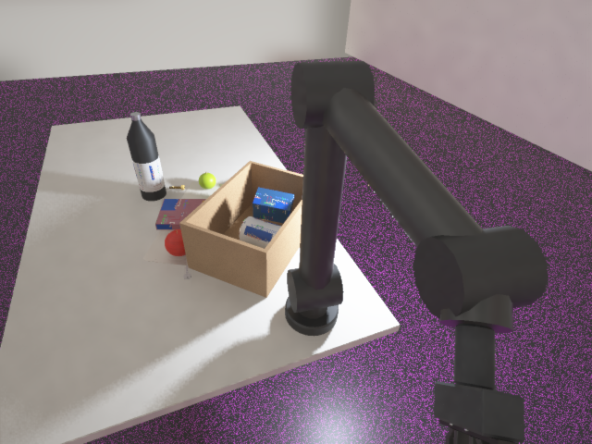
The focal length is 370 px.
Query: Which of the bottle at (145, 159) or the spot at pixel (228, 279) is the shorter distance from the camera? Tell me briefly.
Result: The spot at pixel (228, 279) is closer to the camera.
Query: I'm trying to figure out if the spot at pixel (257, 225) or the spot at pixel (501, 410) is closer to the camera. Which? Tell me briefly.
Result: It looks like the spot at pixel (501, 410) is nearer.
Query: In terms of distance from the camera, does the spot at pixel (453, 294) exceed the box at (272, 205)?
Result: No.
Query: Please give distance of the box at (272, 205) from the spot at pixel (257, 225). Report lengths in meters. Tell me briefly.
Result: Looks like 0.075 metres.
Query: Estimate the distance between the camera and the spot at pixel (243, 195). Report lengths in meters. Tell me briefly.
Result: The spot at pixel (243, 195) sits about 1.264 metres away.
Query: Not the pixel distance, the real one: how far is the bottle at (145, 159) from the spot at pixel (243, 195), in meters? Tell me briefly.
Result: Straight line: 0.347 metres.
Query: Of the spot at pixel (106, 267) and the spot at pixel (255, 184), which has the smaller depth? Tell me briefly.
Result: The spot at pixel (106, 267) is closer to the camera.
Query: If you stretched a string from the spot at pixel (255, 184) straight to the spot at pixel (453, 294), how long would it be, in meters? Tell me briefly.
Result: Around 0.943 metres, point to point.
